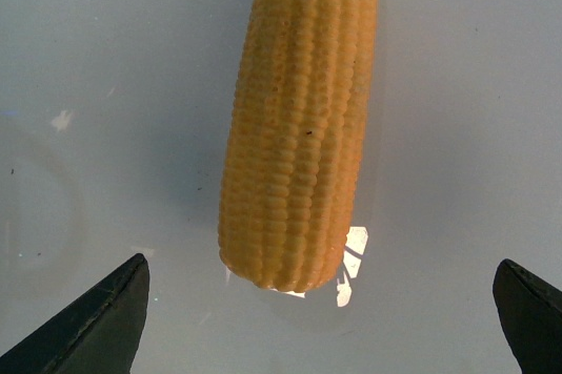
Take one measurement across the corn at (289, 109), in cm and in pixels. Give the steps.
Physical span ≈ 4.8 cm
Opposite edges: (233, 107), (367, 114)
Apparent span = sqrt((367 - 233)^2 + (114 - 107)^2) = 134 px
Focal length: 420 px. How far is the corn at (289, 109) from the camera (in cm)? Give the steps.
Distance from the camera = focal length * physical span / apparent span = 420 * 4.8 / 134 = 15.0 cm
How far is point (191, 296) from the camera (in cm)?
20.1
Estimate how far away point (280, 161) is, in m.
0.14
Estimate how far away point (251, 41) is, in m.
0.15
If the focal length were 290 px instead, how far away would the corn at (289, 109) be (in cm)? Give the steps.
Distance from the camera = focal length * physical span / apparent span = 290 * 4.8 / 134 = 10.4 cm
